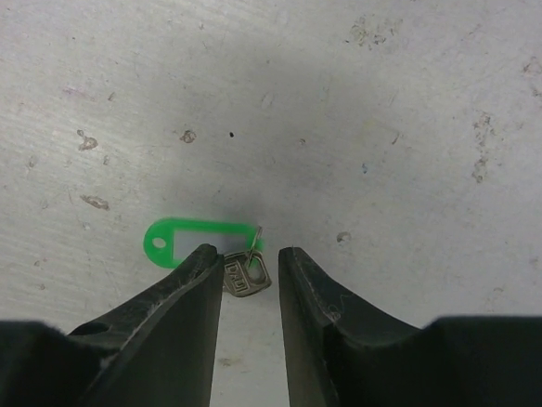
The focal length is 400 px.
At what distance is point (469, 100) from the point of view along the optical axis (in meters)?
0.162

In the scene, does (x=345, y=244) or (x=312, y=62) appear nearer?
(x=312, y=62)

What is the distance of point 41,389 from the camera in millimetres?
32

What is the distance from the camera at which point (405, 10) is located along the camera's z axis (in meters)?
0.146

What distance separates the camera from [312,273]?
10.7cm

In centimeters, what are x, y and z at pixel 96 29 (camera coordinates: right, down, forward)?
(-5.9, -5.9, 13.4)

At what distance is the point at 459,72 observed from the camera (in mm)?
157

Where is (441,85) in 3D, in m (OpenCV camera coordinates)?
(0.066, -0.046, 0.158)

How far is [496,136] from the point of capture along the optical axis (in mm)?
169

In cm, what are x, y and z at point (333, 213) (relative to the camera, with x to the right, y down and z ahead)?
(2.6, 0.4, 17.1)

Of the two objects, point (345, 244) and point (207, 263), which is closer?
point (207, 263)

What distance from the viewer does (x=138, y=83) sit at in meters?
0.142

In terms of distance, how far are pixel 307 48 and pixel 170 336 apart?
0.114 meters

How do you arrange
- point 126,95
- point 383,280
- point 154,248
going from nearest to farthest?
point 126,95 → point 154,248 → point 383,280

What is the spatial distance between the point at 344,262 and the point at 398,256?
25 millimetres

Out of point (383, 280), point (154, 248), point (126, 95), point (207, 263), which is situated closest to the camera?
point (207, 263)

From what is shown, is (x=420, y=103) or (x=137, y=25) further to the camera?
(x=420, y=103)

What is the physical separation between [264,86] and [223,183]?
4.0 cm

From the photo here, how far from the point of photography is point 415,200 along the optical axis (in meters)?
0.174

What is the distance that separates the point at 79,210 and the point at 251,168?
70 mm

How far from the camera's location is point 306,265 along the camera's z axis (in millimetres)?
115

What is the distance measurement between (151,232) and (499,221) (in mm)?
153
